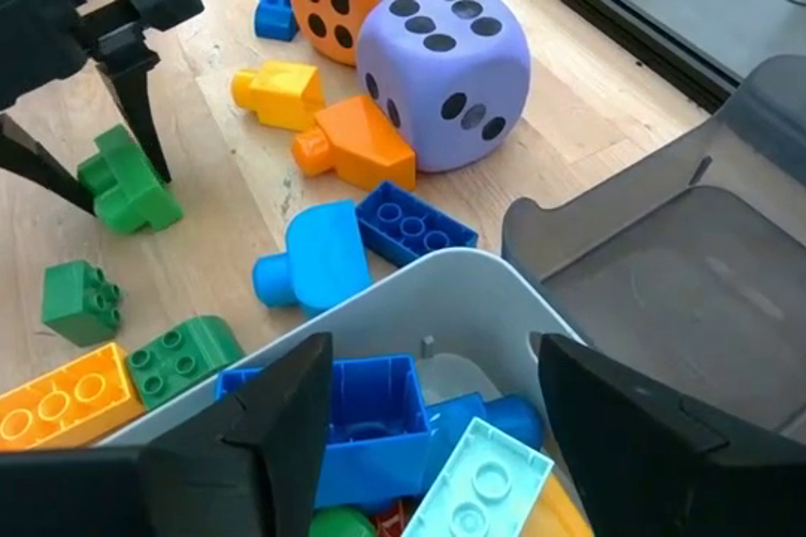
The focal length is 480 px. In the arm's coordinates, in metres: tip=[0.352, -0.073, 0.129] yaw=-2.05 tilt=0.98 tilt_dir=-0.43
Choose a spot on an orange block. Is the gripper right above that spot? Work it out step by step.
Orange block: at (354, 146)
Where the gripper would land: (438, 447)
Offset right in the image ≈ -0.040 m
Offset up in the image ≈ 0.171 m
Image right, in the arm's axes = (cos(yaw), sin(yaw)) = (cos(-2.05), sin(-2.05)) = (-0.461, -0.887)
Image up, in the arm's axes = (-sin(yaw), cos(yaw)) = (0.887, -0.461)
Move = offset right × image right + offset up × image up = -0.040 × (-0.461, -0.887) + 0.171 × (0.887, -0.461) = (0.170, -0.043) m
Goal = tip + move = (0.352, -0.073) + (0.170, -0.043) = (0.522, -0.116) m
Distance to move = √(0.170² + (-0.043)²) = 0.175 m
Lined up (within 0.02 m)? 0.175 ≥ 0.02, so no
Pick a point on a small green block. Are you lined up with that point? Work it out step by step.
Small green block: at (78, 296)
Where the gripper would land: (438, 447)
Offset right in the image ≈ -0.171 m
Offset up in the image ≈ 0.075 m
Image right, in the arm's axes = (cos(yaw), sin(yaw)) = (cos(-2.05), sin(-2.05)) = (-0.461, -0.887)
Image up, in the arm's axes = (-sin(yaw), cos(yaw)) = (0.887, -0.461)
Move = offset right × image right + offset up × image up = -0.171 × (-0.461, -0.887) + 0.075 × (0.887, -0.461) = (0.145, 0.117) m
Goal = tip + move = (0.352, -0.073) + (0.145, 0.117) = (0.497, 0.044) m
Distance to move = √(0.145² + 0.117²) = 0.186 m
Lined up (within 0.02 m)? 0.186 ≥ 0.02, so no
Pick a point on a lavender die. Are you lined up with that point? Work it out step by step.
Lavender die: at (445, 75)
Where the gripper would land: (438, 447)
Offset right in the image ≈ 0.012 m
Offset up in the image ≈ 0.175 m
Image right, in the arm's axes = (cos(yaw), sin(yaw)) = (cos(-2.05), sin(-2.05)) = (-0.461, -0.887)
Image up, in the arm's axes = (-sin(yaw), cos(yaw)) = (0.887, -0.461)
Move = offset right × image right + offset up × image up = 0.012 × (-0.461, -0.887) + 0.175 × (0.887, -0.461) = (0.150, -0.091) m
Goal = tip + move = (0.352, -0.073) + (0.150, -0.091) = (0.502, -0.164) m
Distance to move = √(0.150² + (-0.091)²) = 0.175 m
Lined up (within 0.02 m)? 0.175 ≥ 0.02, so no
